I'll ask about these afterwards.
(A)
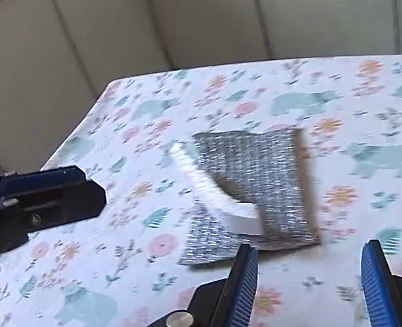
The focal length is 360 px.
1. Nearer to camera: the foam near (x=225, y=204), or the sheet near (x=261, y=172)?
foam
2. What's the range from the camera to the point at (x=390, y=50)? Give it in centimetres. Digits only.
90.6
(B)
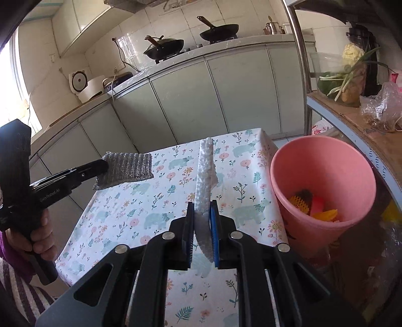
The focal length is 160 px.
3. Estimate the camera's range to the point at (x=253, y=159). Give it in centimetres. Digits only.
30.9
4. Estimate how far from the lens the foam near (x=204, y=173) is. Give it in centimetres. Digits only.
12.3
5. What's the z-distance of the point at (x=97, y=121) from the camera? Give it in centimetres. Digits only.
86.6
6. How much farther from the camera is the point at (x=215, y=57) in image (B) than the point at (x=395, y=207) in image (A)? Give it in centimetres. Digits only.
56.3
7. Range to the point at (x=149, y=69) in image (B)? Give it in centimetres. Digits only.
83.8
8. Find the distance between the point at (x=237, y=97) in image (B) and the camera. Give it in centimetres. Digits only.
92.5
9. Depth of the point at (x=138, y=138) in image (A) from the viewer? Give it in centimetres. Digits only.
40.1
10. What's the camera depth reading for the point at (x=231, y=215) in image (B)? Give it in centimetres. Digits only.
23.3
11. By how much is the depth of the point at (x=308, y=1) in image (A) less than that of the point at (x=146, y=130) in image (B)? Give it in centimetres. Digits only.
22.1
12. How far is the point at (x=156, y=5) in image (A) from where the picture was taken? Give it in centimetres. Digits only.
114.8
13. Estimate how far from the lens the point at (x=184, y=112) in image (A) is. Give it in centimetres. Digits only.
40.5
